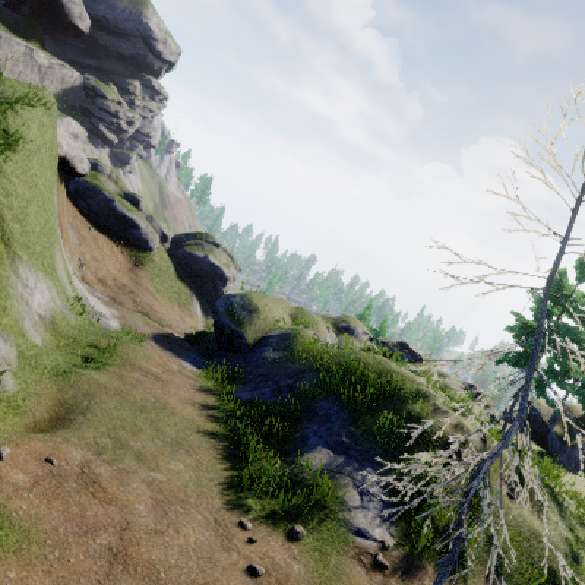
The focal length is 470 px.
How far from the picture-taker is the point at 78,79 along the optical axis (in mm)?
64285

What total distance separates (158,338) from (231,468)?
1022 cm

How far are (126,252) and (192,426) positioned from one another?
22534 mm

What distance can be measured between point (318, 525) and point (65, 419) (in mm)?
5653

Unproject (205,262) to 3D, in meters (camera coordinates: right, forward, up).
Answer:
(-6.59, 37.08, 2.48)

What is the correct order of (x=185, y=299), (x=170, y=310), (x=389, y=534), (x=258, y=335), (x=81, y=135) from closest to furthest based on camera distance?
(x=389, y=534) → (x=258, y=335) → (x=81, y=135) → (x=170, y=310) → (x=185, y=299)

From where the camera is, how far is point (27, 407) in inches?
406

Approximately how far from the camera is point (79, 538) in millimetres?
7072

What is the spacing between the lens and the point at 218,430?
41.3 ft

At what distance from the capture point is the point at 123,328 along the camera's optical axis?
17592mm

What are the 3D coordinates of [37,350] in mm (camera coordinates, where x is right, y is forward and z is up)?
(-6428, 12763, -1402)

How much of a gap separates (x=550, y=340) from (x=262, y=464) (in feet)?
66.3

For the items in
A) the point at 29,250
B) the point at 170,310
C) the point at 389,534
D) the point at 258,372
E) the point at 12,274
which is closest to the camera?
the point at 389,534

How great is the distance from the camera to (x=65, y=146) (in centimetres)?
2266

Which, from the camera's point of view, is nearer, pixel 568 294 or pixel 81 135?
pixel 81 135

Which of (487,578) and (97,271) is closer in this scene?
(487,578)

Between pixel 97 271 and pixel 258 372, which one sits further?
pixel 97 271

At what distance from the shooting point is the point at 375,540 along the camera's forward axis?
9.37 m

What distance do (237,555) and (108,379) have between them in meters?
7.06

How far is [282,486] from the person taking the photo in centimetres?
1057

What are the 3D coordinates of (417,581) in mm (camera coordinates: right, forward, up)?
(2322, 8788, -5217)

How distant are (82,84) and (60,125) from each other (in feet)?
169

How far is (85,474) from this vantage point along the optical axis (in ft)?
28.2
